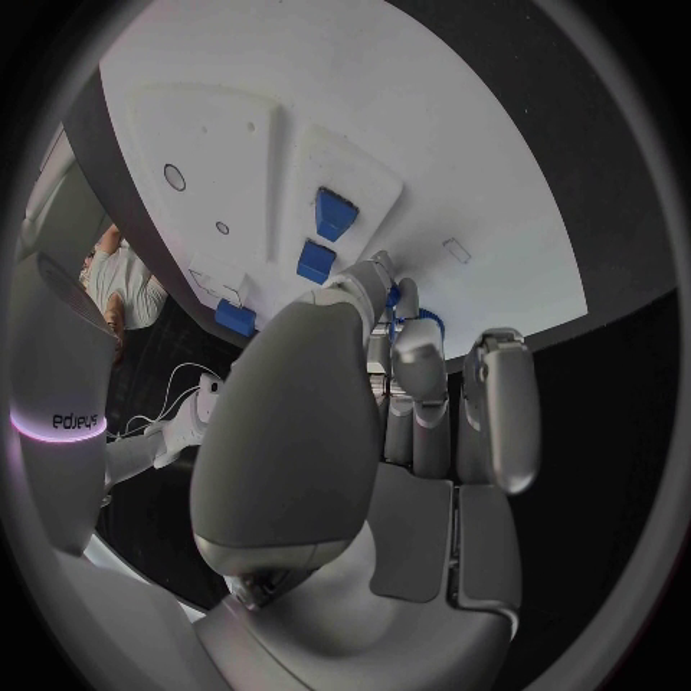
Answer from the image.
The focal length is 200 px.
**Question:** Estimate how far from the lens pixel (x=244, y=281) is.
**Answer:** 19.2 centimetres.

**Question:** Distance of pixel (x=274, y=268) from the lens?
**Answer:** 17.1 centimetres.

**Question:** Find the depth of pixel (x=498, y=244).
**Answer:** 8.8 centimetres.

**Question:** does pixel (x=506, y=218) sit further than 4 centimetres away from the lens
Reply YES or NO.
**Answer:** YES.

